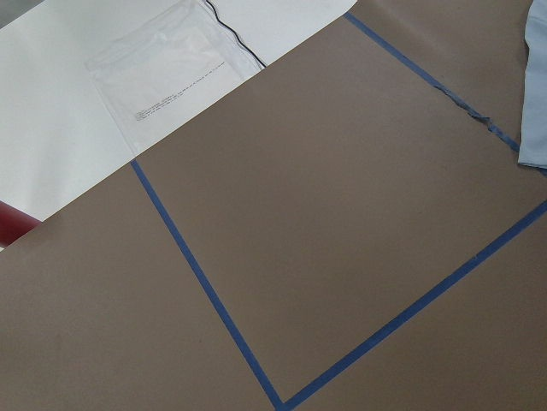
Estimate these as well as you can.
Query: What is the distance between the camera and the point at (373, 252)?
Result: 0.465 m
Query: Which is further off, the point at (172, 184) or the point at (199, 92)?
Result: The point at (199, 92)
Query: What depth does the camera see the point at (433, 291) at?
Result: 0.435 m
